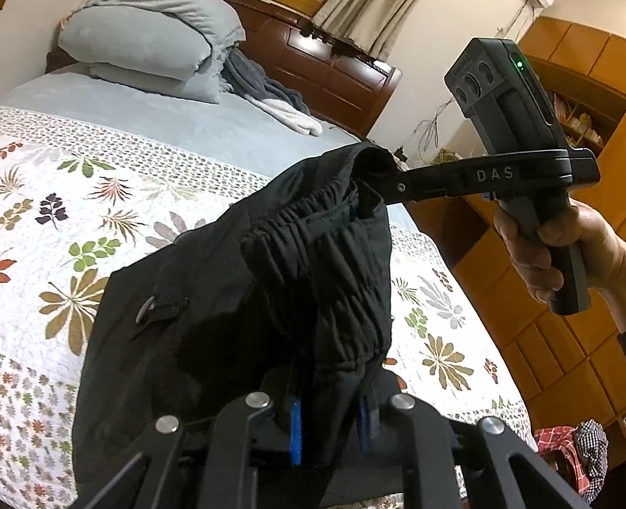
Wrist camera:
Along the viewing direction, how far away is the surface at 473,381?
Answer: 52.5 centimeters
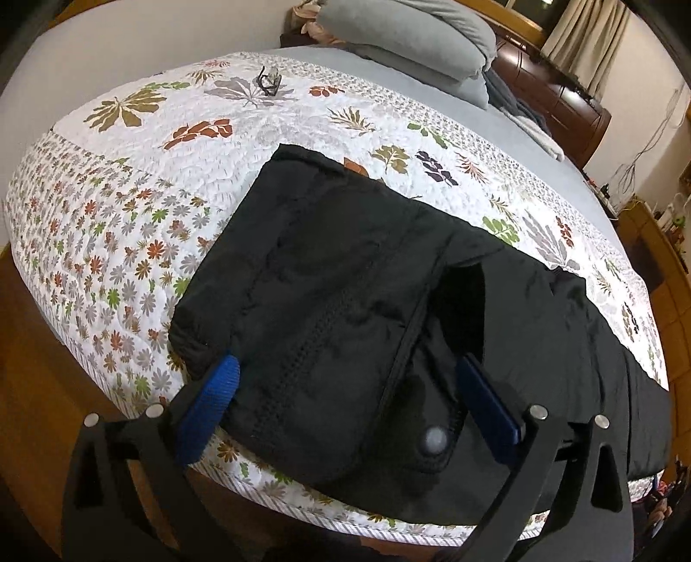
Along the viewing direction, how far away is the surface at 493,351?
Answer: 13.7 centimeters
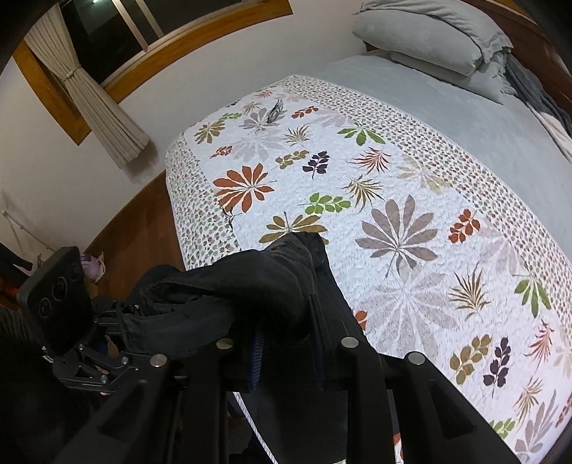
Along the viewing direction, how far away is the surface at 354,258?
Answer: 40.0 centimeters
